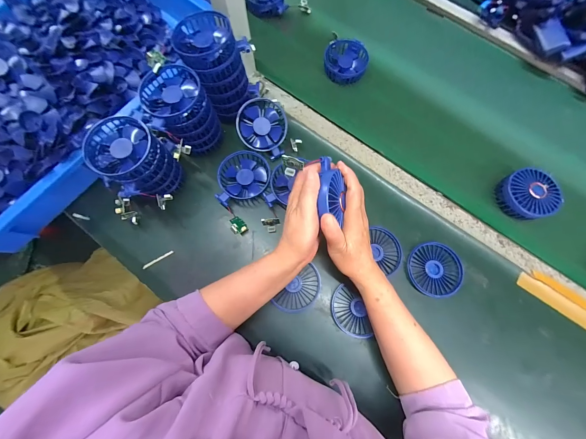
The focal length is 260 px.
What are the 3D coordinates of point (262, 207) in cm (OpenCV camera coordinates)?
(-5.5, -2.2, 46.5)

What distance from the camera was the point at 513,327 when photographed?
404 mm

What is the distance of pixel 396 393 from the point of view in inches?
14.07

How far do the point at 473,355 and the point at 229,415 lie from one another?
0.397 meters

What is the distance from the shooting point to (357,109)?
558 millimetres

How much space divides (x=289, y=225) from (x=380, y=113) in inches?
15.24

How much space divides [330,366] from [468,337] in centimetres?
22.7

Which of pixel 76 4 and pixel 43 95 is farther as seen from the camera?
pixel 76 4

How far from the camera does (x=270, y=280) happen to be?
0.326 meters

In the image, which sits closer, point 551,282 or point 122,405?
point 122,405

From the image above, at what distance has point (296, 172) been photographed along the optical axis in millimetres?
347

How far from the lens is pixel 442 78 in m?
0.530

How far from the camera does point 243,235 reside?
0.447 meters

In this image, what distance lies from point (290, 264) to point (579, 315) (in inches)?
18.43

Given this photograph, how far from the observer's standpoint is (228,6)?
1.269 ft

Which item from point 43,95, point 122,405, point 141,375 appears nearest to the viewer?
point 122,405

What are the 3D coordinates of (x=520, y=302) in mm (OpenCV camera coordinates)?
(366, 134, 409)

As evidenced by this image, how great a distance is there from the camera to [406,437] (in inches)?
12.00

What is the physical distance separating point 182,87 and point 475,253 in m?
0.536

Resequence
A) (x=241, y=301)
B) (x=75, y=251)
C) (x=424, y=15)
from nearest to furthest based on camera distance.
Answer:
(x=241, y=301) < (x=424, y=15) < (x=75, y=251)

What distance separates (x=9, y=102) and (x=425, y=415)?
2.411 ft

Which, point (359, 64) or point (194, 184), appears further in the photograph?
point (359, 64)

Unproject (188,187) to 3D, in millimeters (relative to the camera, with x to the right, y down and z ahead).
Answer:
(-189, -57, 467)
